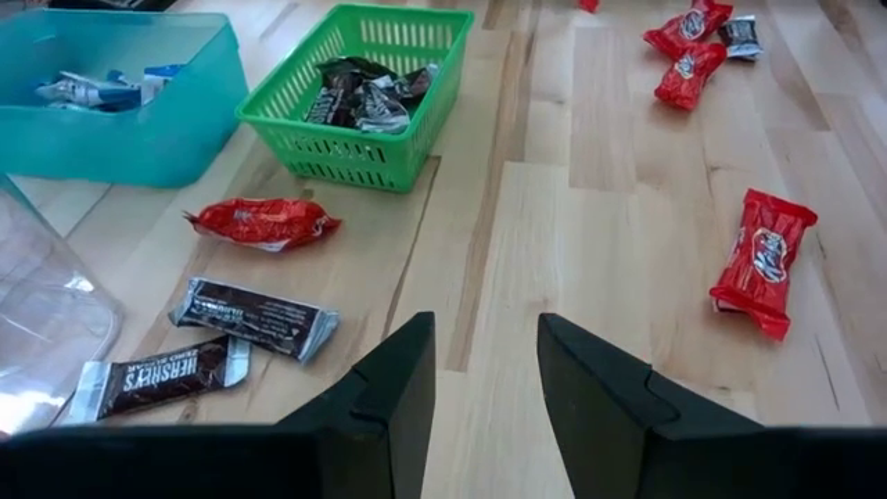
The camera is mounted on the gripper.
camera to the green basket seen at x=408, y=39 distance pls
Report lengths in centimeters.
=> 34.9
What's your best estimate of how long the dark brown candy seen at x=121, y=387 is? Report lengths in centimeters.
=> 8.4
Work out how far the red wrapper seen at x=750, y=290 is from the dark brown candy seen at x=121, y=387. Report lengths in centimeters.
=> 31.3
